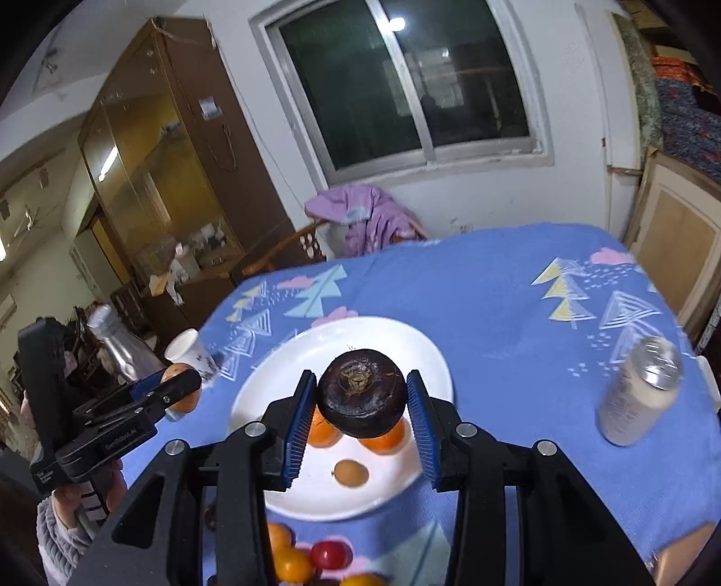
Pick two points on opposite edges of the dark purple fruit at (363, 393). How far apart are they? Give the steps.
Actual span ≈ 4.0 cm
Edges: (337, 428), (389, 359)
Span in the image = sqrt((389 - 337)^2 + (428 - 359)^2) = 86 px
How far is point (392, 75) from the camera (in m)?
0.966
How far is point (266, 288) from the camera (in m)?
0.613
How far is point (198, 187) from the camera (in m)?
1.023
